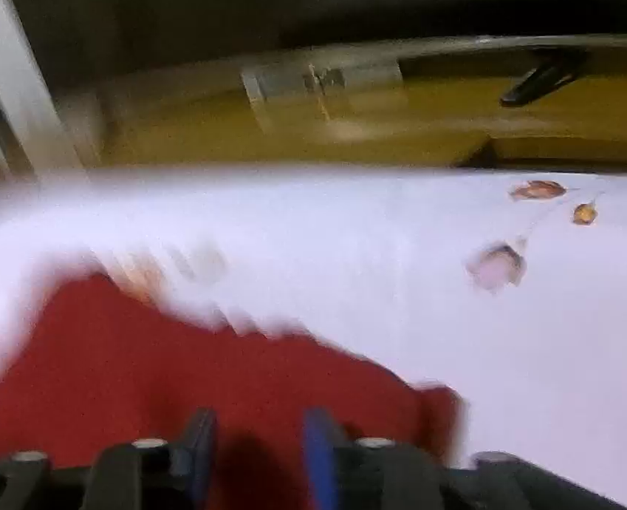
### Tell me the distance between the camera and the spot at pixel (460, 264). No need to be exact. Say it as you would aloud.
Two hundred eighty millimetres.

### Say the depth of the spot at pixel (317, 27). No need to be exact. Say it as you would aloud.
Seven hundred ninety-seven millimetres.

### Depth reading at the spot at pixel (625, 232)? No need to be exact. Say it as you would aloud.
Two hundred sixty-five millimetres.

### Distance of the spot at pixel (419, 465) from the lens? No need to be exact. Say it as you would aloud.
Ninety-one millimetres.

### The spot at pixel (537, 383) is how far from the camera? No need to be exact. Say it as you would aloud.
Two hundred five millimetres.

